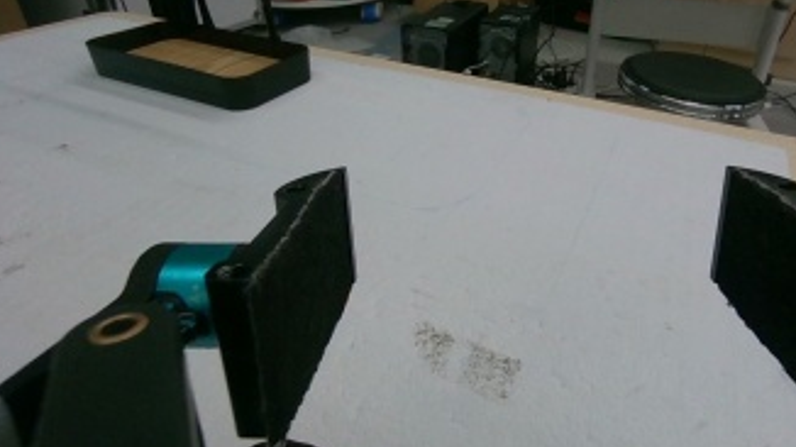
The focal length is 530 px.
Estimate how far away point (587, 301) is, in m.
0.267
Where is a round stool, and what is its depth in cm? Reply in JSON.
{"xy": [697, 86], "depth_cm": 113.6}
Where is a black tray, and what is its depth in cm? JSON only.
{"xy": [242, 91], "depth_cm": 43.9}
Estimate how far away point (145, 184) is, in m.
0.345
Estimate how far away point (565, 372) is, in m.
0.230
